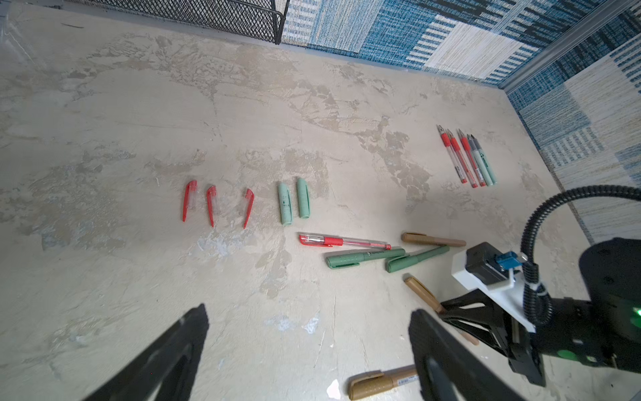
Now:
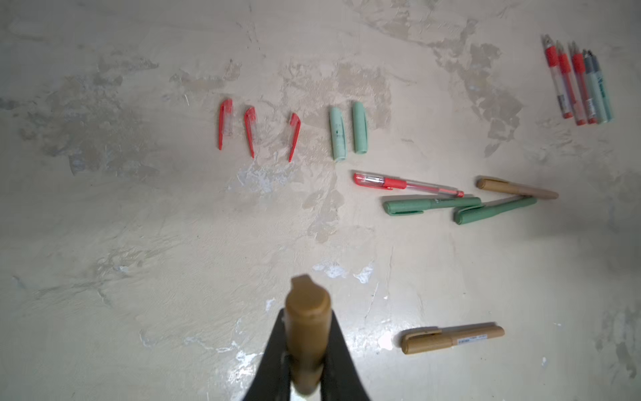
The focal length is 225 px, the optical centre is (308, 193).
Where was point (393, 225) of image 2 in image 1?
[334, 277]
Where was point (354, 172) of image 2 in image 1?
[299, 234]
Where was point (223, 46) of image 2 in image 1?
[192, 140]
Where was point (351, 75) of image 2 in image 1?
[295, 157]
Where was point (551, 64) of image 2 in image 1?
[446, 145]
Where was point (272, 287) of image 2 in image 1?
[226, 344]
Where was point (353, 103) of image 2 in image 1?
[297, 179]
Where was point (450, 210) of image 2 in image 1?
[381, 260]
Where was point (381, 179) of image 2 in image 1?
[321, 239]
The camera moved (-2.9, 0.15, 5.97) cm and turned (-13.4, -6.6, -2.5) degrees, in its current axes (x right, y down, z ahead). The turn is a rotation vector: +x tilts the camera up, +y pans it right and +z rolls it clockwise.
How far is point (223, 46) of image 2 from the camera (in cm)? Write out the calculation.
Same point in image 1: (192, 140)
Lens distortion: small, but non-square pixels can throw off triangulation
Depth by eye ≈ 25.2 cm
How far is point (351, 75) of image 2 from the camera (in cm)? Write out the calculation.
Same point in image 1: (295, 157)
Lens distortion: small, but non-square pixels can throw off triangulation
Depth by eye ≈ 28.3 cm
